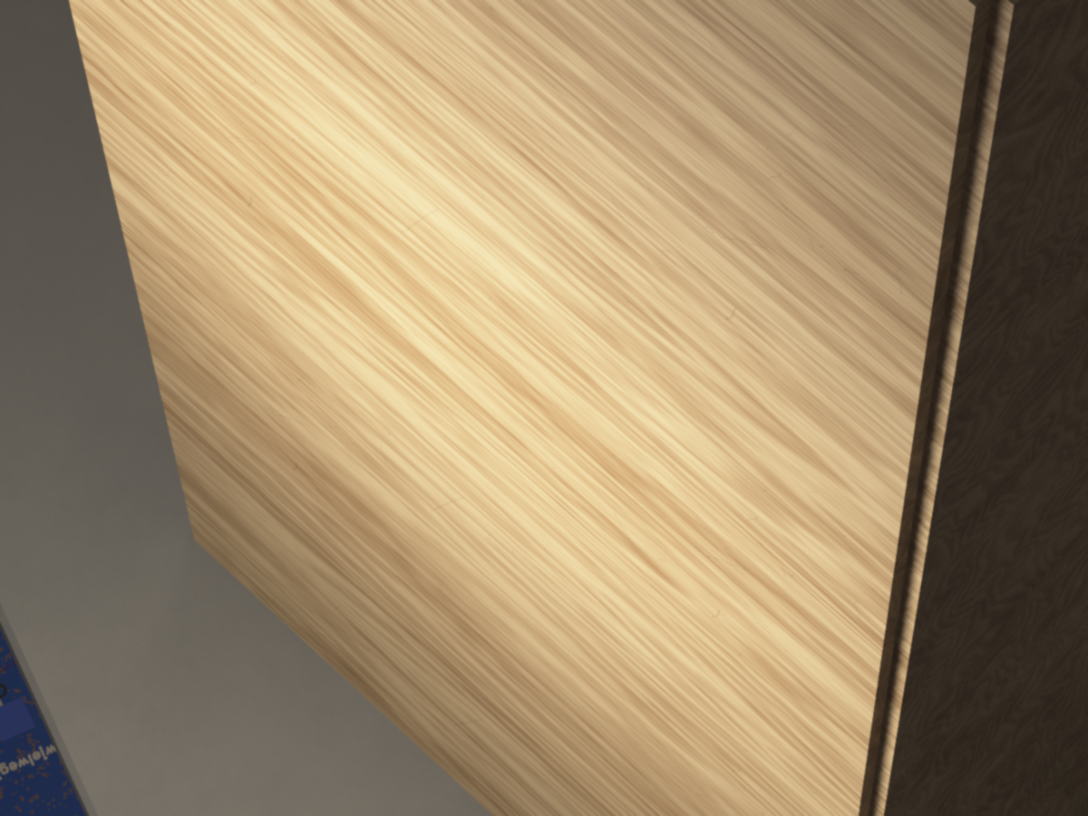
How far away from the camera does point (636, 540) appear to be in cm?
85.0

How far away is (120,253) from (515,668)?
24.2cm

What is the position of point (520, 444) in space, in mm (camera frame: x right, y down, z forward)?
(-5, 7, 864)

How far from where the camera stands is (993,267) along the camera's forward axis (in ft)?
2.147

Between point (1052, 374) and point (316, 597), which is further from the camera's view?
point (316, 597)

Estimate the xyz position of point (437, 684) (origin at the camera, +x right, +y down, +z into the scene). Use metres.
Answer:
(-0.026, 0.069, 1.051)

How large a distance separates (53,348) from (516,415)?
337 millimetres

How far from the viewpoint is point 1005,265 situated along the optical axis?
2.162 feet

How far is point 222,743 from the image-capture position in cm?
111.3

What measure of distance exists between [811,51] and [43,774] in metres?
1.325

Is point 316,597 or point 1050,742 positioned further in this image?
point 316,597

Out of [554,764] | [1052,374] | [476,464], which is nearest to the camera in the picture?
[1052,374]

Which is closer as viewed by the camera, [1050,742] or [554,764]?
[1050,742]

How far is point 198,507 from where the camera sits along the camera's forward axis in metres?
1.109

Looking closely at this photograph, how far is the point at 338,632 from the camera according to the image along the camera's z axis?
109.0 centimetres

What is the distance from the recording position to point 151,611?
1.129 m

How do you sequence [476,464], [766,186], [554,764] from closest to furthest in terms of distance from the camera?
[766,186], [476,464], [554,764]

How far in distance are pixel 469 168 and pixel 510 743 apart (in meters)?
0.295

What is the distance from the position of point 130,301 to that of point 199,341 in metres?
0.179

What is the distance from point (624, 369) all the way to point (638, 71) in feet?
0.377

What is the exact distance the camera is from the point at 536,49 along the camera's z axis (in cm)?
70.6

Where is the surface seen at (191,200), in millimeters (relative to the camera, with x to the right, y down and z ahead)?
(-76, -45, 918)

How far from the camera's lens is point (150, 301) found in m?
1.001
